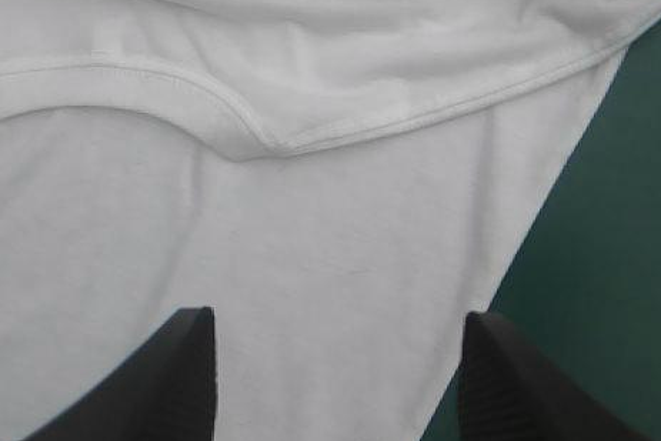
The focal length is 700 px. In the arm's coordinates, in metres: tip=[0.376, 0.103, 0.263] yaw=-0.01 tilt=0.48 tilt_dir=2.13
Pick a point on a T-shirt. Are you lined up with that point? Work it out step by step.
T-shirt: pixel (231, 223)
Going straight down, the gripper lands at: (442, 270)
Offset right in the image ≈ -0.093 m
Offset up in the image ≈ 0.016 m
Image right, in the arm's axes = (cos(yaw), sin(yaw)) = (cos(-0.01), sin(-0.01)) = (1.000, -0.010)
Image up, in the arm's axes = (-sin(yaw), cos(yaw)) = (0.010, 1.000)
Move = offset right * image right + offset up * image up = -0.093 * (1.000, -0.010) + 0.016 * (0.010, 1.000) = (-0.093, 0.017) m
Target = tip + move = (0.376, 0.103) + (-0.093, 0.017) = (0.283, 0.120) m
Distance to move = sqrt((-0.093)^2 + 0.017^2) = 0.095 m
Lined up (within 0.02 m)? 0.095 >= 0.02, so no
